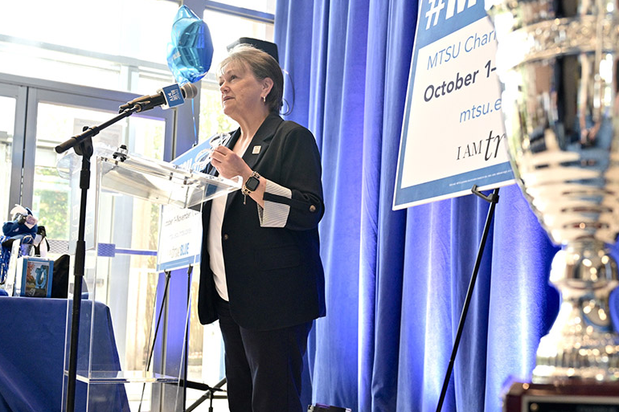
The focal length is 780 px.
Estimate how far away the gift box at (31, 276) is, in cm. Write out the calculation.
Opposite edges: (34, 256), (34, 297)
True size ≈ 12.6 cm
Apparent size = 297 − 256 = 41 px
Distance = focal length × true size ÷ apparent size = 780 × 12.6 ÷ 41 = 239.7 cm
